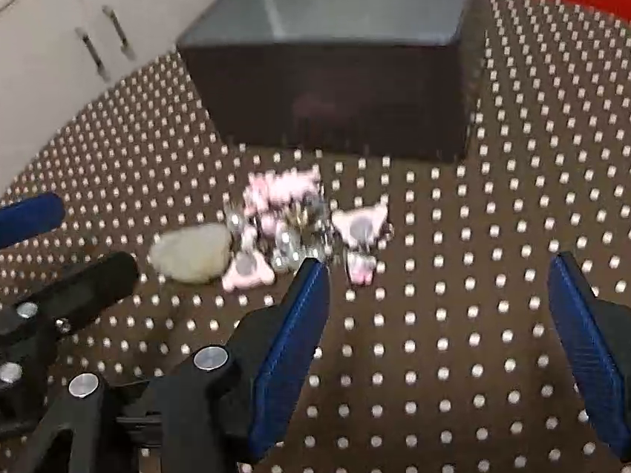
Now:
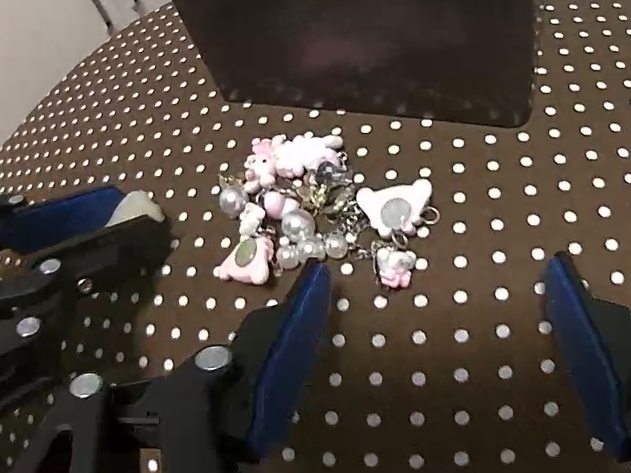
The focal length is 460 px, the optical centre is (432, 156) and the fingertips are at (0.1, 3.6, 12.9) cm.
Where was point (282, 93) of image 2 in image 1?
[273, 138]
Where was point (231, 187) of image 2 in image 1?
[234, 212]
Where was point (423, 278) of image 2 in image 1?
[382, 276]
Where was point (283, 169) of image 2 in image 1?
[275, 198]
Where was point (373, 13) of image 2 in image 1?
[340, 79]
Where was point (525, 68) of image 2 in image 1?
[460, 121]
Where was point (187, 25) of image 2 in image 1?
[194, 83]
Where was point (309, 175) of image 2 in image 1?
[295, 202]
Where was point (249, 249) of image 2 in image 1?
[247, 262]
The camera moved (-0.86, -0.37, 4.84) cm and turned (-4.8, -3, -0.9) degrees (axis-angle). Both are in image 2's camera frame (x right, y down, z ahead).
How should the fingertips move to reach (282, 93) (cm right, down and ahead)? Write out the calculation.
Match in image 1: (273, 138)
Lens distortion: too large to triangulate
Depth by eye ≈ 18.7 cm
Right of the camera ≈ -6.4 cm
Down from the camera ≈ -2.7 cm
Offset = (right, down, depth) − fingertips = (-6.4, -2.7, 18.7) − (0.1, 3.6, 12.9) = (-6.5, -6.3, 5.8) cm
Would closing now pinch that exact spot? no
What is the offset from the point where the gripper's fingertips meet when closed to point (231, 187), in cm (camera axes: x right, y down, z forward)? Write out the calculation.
Match in image 1: (234, 212)
Lens distortion: too large to triangulate
Depth by eye ≈ 15.6 cm
Right of the camera ≈ -7.3 cm
Down from the camera ≈ 1.1 cm
Offset = (right, down, depth) − fingertips = (-7.3, 1.1, 15.6) − (0.1, 3.6, 12.9) = (-7.4, -2.5, 2.7) cm
Would closing now pinch that exact spot? no
